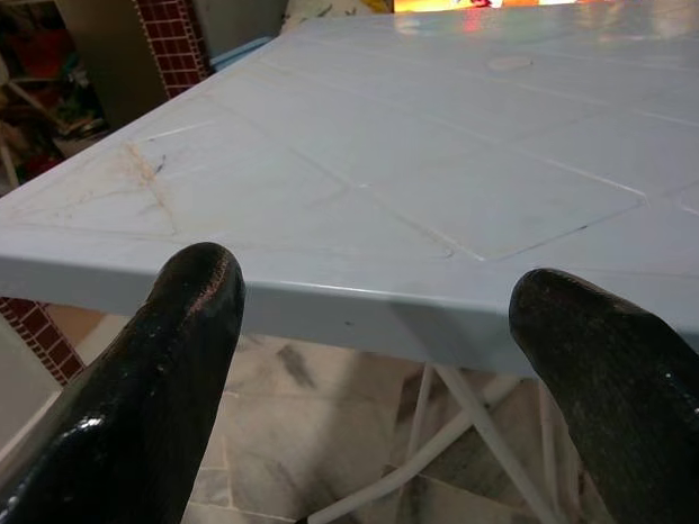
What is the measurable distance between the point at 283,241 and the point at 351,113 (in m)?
0.21

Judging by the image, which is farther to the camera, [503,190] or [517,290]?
[503,190]

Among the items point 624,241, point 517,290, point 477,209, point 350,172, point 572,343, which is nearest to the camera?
point 572,343

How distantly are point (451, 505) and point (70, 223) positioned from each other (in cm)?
77.0

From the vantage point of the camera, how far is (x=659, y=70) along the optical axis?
1.388 feet

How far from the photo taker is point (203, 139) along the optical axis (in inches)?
16.58

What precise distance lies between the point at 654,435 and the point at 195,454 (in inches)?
2.72

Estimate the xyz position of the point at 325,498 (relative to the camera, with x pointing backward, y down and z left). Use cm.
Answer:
(-84.5, 43.9, 4.4)

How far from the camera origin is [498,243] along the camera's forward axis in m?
0.23

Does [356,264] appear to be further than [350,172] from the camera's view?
No

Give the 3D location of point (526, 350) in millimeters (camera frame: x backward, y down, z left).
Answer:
(-102, 20, -40)

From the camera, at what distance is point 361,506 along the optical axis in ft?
2.70

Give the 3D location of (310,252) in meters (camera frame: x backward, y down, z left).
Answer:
(-0.252, -0.005, 0.022)

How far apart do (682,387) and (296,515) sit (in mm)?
902

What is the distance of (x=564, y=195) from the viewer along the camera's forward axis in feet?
0.87

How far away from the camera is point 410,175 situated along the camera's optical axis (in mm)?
308

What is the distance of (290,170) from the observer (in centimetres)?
34.0

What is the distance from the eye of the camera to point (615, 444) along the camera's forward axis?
0.233 ft

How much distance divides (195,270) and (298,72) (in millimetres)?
544

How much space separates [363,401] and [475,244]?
80.6 cm

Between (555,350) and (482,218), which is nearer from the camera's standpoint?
(555,350)

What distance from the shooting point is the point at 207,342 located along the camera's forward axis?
0.08m

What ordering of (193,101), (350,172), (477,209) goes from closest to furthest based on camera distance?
(477,209), (350,172), (193,101)
